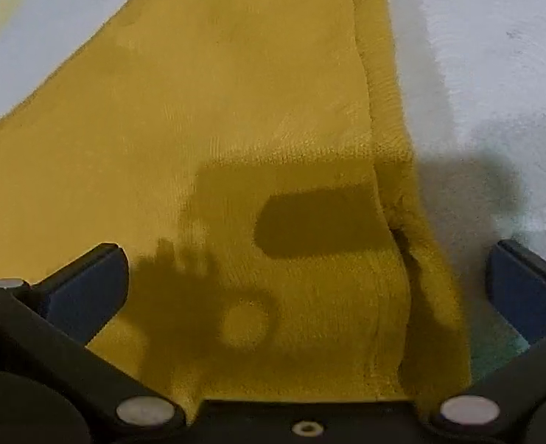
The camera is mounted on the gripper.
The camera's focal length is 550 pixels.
[request] Is it the spot at pixel <338, 321> or the spot at pixel <247, 102> that's farther from the camera?
[reply] The spot at pixel <247, 102>
[request] Is it the spot at pixel <438, 120> or the spot at pixel <166, 10> that's farther from the camera?
[reply] The spot at pixel <166, 10>
[request] Is it the spot at pixel <315, 381> or the spot at pixel <306, 79> that's farther from the camera?
[reply] The spot at pixel <306, 79>
